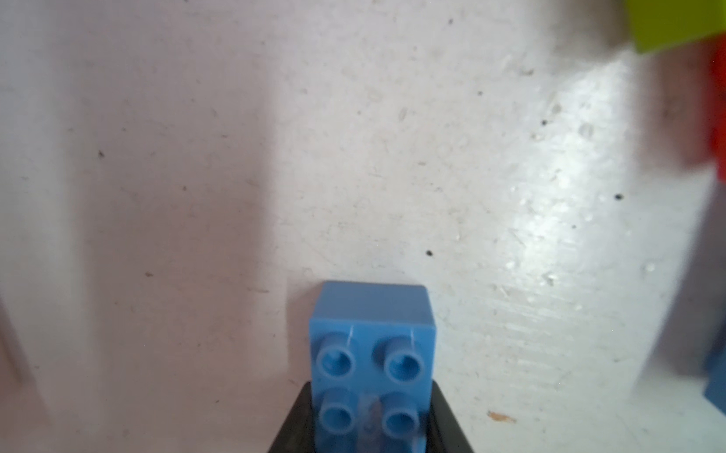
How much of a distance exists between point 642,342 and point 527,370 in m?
0.033

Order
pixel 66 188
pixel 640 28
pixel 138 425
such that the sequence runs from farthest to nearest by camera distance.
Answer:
pixel 138 425 → pixel 66 188 → pixel 640 28

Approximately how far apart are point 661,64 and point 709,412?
0.101 m

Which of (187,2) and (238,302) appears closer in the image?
(187,2)

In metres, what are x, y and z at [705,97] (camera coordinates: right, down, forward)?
(0.080, -0.028, 0.068)

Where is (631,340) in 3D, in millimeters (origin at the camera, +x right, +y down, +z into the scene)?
(80, 32, 86)

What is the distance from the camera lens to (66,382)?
0.375ft

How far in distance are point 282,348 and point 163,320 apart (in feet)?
0.138

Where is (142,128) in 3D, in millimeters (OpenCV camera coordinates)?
(-61, -26, 84)

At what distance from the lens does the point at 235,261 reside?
9.2cm

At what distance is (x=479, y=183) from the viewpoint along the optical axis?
7.8cm

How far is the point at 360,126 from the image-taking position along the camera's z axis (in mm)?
78

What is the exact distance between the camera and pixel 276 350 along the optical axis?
10.0 cm

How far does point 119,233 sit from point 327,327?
0.074 m

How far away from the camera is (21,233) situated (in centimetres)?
9.8

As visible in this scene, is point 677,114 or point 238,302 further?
point 238,302

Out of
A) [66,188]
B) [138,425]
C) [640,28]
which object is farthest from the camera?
[138,425]

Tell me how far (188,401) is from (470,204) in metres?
0.120

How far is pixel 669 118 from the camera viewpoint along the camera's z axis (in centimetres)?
7.0

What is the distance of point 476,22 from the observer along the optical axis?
0.225 feet

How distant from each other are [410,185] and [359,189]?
14mm

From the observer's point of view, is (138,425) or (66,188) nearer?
(66,188)

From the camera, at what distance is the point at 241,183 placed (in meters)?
0.085
